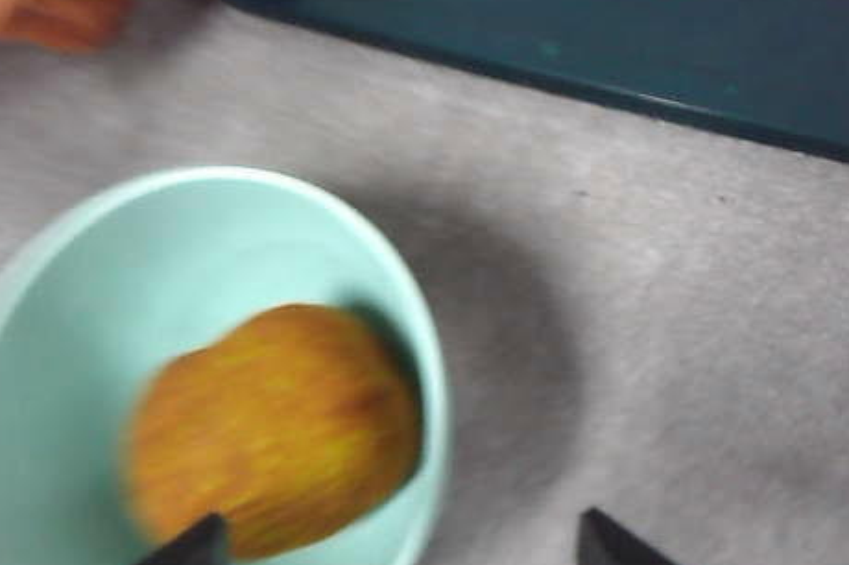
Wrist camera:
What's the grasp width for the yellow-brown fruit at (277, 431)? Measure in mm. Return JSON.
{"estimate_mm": 70}
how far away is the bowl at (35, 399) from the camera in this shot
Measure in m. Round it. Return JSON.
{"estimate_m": 0.21}
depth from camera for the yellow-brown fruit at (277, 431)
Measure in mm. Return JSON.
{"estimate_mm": 180}
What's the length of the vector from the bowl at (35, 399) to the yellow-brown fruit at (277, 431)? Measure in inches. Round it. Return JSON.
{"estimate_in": 3}
